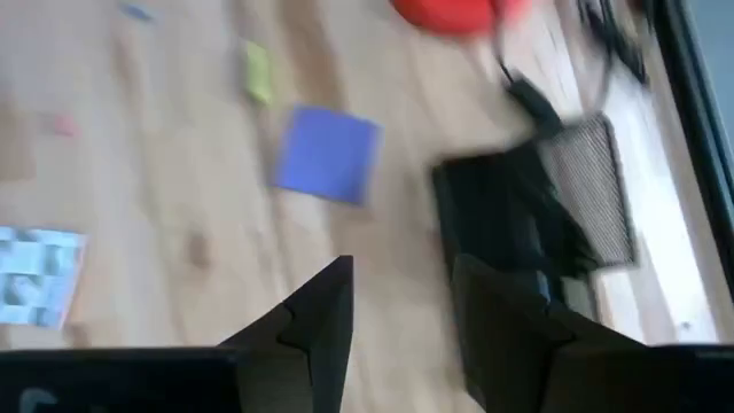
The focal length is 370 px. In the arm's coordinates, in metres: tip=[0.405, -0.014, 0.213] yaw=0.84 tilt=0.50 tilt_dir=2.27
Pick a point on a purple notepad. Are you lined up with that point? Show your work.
Purple notepad: at (327, 160)
Where the gripper would land: (367, 262)
Offset right in the image ~ -0.035 m
Offset up in the image ~ 0.088 m
Image right, in the arm's axes = (cos(yaw), sin(yaw)) = (cos(0.84), sin(0.84)) = (0.667, 0.745)
Image up, in the arm's axes = (-sin(yaw), cos(yaw)) = (-0.745, 0.667)
Move = offset right * image right + offset up * image up = -0.035 * (0.667, 0.745) + 0.088 * (-0.745, 0.667) = (-0.089, 0.033) m
New position = tip + move = (0.405, -0.014) + (-0.089, 0.033) = (0.316, 0.019) m
Length of the move = sqrt((-0.089)**2 + 0.033**2) = 0.095 m
Lined up (within 0.02 m)? 0.095 >= 0.02, so no
